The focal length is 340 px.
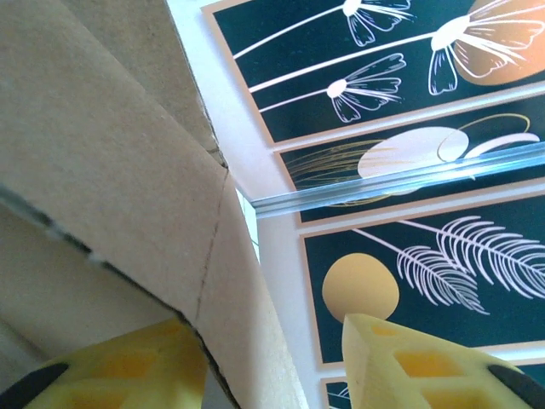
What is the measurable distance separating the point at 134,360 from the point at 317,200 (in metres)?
0.854

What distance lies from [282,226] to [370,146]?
0.324 metres

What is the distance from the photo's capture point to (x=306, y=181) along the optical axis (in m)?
0.862

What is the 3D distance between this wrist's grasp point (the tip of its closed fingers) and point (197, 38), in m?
0.430

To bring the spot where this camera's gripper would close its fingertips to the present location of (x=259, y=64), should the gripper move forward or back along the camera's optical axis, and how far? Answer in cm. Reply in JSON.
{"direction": "forward", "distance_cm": 38.9}

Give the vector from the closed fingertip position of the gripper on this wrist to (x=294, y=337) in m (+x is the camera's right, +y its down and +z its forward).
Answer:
(0.055, 0.283, 0.719)

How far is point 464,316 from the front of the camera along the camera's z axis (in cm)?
75.0

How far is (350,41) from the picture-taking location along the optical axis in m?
0.462

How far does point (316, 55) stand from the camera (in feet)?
1.573

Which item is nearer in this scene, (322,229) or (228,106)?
(228,106)

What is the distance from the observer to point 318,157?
2.465ft

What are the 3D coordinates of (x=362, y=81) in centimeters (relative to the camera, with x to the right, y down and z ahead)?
(14.7, -20.0, 53.8)

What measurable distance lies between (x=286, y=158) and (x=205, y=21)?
373mm

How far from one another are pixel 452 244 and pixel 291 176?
421 millimetres

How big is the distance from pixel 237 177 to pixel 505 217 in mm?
645

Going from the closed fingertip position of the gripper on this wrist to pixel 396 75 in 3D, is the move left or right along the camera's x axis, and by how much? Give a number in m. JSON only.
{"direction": "right", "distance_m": 0.199}

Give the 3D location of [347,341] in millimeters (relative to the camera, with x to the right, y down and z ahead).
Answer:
(20, 36, 89)

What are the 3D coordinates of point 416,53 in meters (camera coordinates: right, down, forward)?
(0.216, -0.227, 0.495)

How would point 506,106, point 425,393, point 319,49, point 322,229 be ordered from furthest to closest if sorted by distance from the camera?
point 322,229 > point 506,106 > point 319,49 > point 425,393

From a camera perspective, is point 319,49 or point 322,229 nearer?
point 319,49

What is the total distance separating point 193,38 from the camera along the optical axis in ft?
1.409

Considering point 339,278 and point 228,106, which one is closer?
point 228,106

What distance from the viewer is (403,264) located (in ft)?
2.686

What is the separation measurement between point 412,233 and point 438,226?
65mm

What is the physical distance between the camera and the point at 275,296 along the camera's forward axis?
0.858m

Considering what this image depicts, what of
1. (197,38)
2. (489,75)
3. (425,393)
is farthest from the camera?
(489,75)

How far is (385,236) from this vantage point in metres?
0.852
